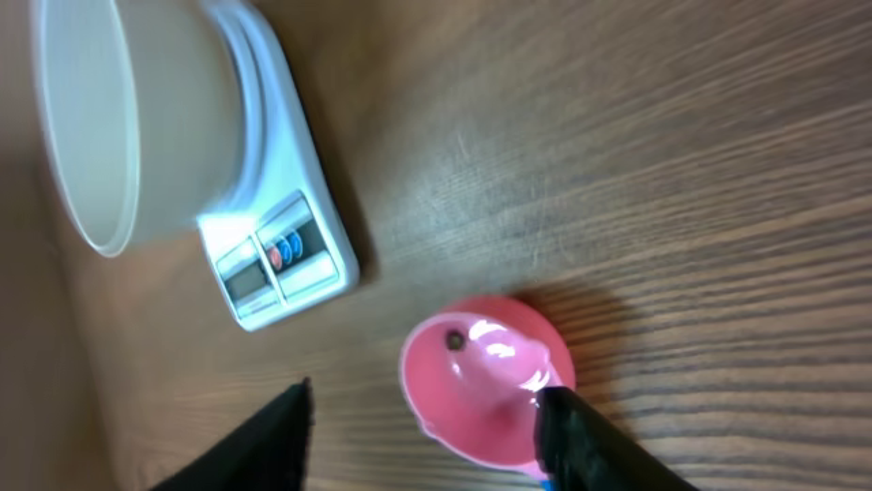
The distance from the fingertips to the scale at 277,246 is 222 millimetres.
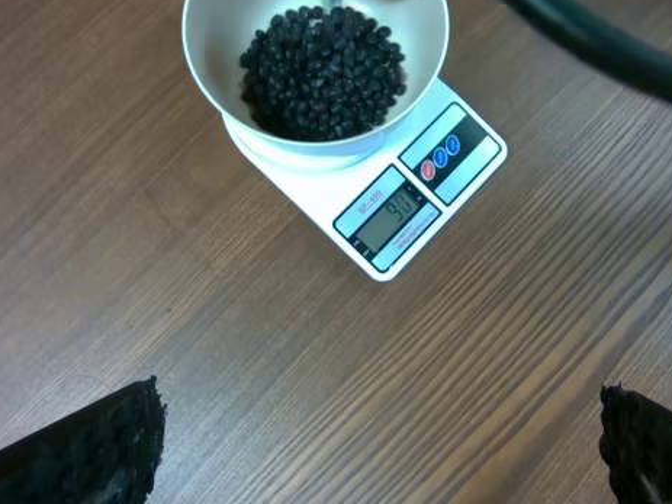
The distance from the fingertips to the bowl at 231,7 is 323 millimetres.
